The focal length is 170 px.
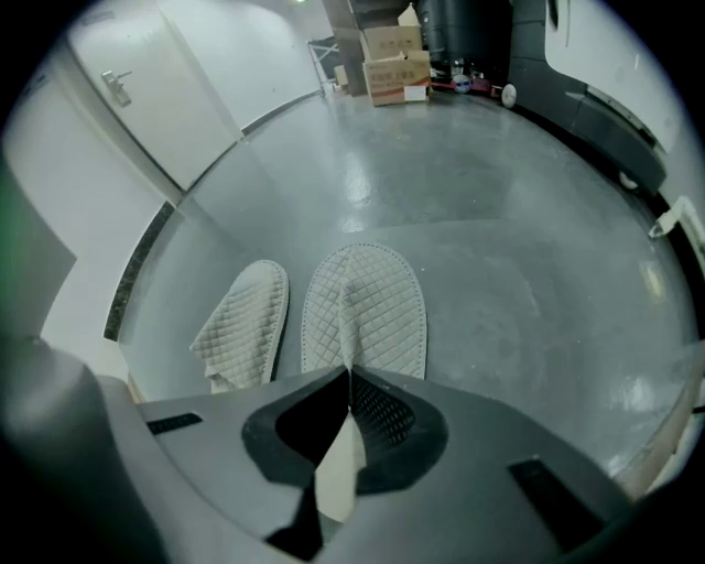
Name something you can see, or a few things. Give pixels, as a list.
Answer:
- grey floor (518, 255)

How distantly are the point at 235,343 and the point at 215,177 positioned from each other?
1.034 meters

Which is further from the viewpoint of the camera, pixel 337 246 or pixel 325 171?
pixel 325 171

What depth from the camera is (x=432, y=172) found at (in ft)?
0.778

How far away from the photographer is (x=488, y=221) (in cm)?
17.2

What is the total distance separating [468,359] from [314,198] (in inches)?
12.37

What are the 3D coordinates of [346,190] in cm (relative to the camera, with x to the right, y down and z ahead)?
(-1.0, -16.1, 26.1)

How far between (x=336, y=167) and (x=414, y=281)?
306 mm

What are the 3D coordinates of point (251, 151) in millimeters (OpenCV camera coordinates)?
(-540, -718, 675)

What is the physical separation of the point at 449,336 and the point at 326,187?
11.83 inches

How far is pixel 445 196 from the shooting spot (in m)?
0.206

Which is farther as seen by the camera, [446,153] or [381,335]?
[446,153]

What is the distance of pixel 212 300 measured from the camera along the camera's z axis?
0.757 feet

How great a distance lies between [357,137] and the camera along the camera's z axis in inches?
14.90

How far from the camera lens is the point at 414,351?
0.129 meters

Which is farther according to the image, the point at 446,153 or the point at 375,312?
the point at 446,153

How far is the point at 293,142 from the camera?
50.8 cm

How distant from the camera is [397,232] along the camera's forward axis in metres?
0.196
